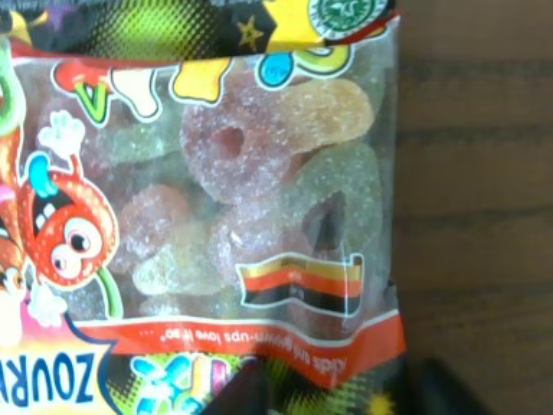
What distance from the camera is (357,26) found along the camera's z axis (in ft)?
0.286

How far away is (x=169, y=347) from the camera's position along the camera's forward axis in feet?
0.331

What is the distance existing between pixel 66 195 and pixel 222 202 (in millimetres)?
36

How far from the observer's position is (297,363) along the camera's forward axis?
84 mm

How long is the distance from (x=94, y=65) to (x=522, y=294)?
9.9 centimetres

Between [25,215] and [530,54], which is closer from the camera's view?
[530,54]

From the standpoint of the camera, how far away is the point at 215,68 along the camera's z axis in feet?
0.301

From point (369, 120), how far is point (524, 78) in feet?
0.112

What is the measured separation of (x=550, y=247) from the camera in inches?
3.45

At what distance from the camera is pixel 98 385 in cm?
10.7

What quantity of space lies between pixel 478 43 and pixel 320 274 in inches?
2.25

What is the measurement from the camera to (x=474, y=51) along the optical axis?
0.303 feet

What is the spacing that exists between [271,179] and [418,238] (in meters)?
0.034

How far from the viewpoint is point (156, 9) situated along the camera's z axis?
0.332ft

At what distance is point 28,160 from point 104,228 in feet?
0.071

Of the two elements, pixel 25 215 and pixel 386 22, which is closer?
pixel 386 22

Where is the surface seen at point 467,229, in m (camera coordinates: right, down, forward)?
(0.040, 0.005, 0.093)

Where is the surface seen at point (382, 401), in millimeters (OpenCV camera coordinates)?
(19, 34, 80)

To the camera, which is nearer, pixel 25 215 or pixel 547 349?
pixel 547 349

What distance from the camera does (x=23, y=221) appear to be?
0.109 m

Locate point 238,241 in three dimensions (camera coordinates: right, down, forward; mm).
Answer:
(-7, 6, 90)
